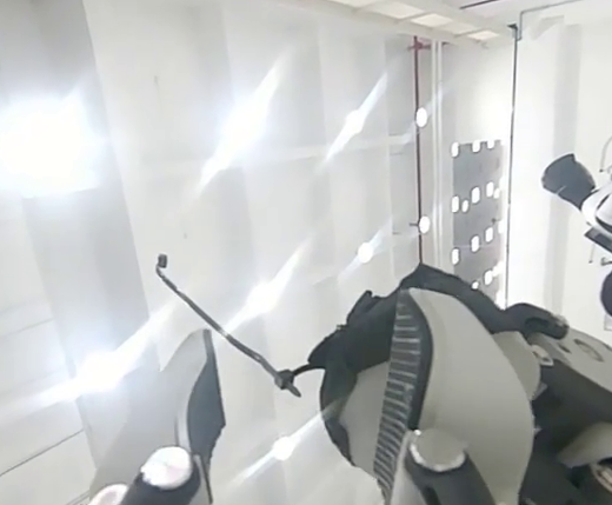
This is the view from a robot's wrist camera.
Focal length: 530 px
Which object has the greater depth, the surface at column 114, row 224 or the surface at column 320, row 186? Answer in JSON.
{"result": "surface at column 320, row 186"}
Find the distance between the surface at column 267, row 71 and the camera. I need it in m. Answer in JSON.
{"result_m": 5.18}
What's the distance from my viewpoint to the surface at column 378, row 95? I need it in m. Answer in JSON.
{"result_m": 6.59}
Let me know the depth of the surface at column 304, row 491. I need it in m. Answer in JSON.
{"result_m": 5.62}
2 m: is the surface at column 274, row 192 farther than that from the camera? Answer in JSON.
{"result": true}
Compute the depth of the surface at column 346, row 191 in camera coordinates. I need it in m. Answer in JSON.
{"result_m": 6.17}
